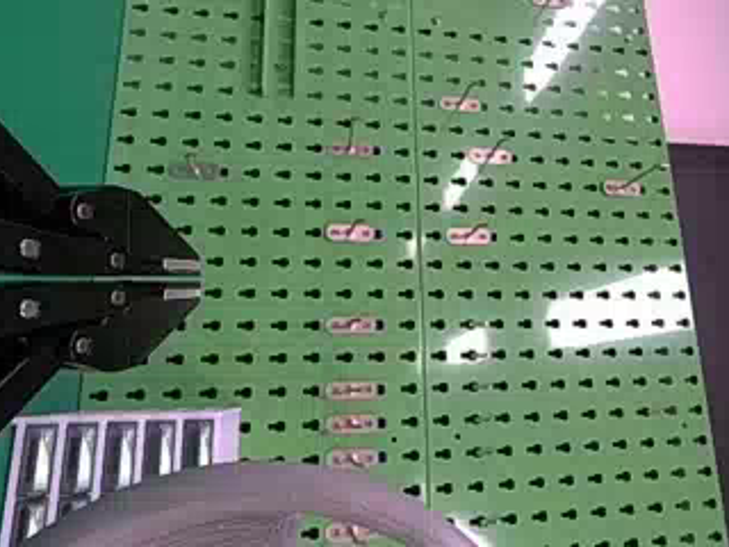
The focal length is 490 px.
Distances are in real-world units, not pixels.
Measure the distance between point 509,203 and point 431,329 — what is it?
26.4 centimetres

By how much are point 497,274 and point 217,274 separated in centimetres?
45.2

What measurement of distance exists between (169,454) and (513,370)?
513 mm

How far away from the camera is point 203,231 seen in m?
0.785

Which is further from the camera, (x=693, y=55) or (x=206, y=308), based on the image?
(x=693, y=55)

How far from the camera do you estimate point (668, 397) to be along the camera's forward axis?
798 mm

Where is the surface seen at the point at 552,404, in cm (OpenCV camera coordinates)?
(30.5, 21.3, 77.6)

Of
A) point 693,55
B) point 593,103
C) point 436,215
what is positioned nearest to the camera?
point 436,215

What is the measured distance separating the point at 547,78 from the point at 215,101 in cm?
61.1

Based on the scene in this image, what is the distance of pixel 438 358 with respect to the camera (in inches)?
31.25

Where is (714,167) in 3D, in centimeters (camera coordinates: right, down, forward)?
(72.8, -22.1, 97.2)

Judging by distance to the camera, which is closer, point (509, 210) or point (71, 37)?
point (71, 37)

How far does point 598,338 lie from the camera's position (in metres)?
0.809

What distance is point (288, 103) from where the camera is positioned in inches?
33.48

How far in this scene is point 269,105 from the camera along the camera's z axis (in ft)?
2.776

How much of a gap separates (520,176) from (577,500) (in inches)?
21.45

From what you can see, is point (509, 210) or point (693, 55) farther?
point (693, 55)

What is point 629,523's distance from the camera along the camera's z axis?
74.5 cm

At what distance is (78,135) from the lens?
27.87 inches

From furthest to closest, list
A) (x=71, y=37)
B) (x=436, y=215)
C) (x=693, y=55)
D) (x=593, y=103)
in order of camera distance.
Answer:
1. (x=693, y=55)
2. (x=593, y=103)
3. (x=436, y=215)
4. (x=71, y=37)

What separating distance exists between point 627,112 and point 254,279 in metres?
0.767

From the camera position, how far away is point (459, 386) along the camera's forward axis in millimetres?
767

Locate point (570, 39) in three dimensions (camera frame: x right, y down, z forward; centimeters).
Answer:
(40.8, -46.2, 94.5)
